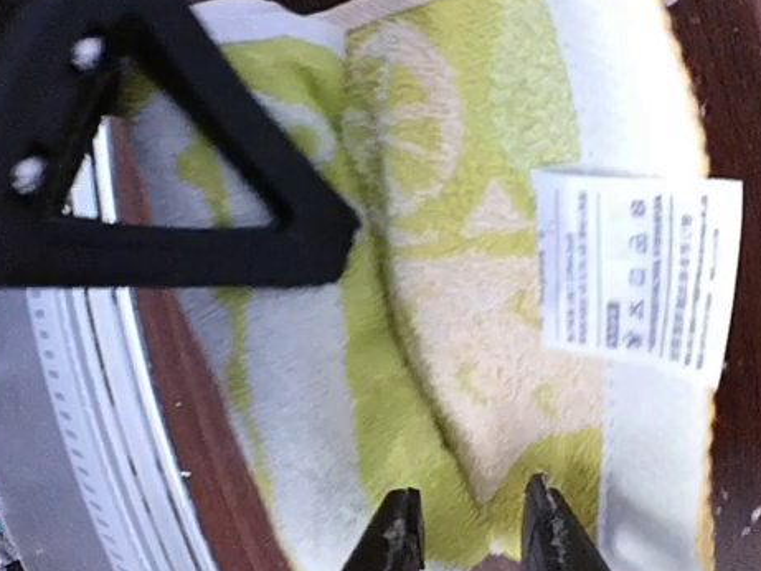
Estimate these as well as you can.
Q: Is the white label higher or lower than the gripper's aim point in the wrist camera, and by what distance? Roughly is fine. Write numbers in words.
A: up five centimetres
Q: The towel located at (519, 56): lateral and vertical shift needed to align the TCP? Roughly is fine. Write numbers in words.
A: right one centimetre / up seven centimetres
Q: How far must you still advance to be level with the towel? Roughly is fine. Write numbers in words.
A: four centimetres
Q: hmm, the white label... left of my hand or right?
A: right
